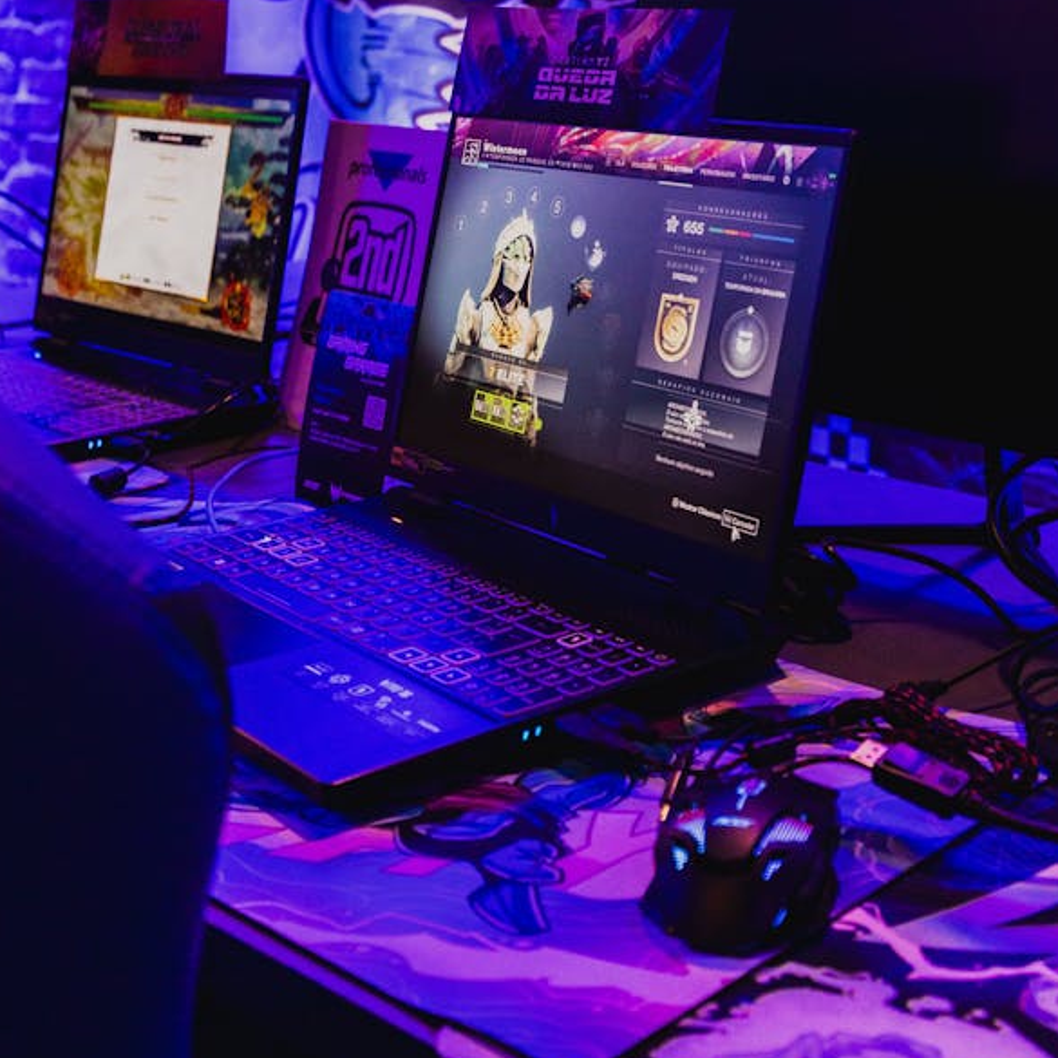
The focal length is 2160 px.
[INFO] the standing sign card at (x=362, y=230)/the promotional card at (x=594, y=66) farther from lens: standing sign card
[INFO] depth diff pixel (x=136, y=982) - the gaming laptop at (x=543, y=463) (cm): -49.9
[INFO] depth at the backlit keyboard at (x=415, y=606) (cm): 109.7
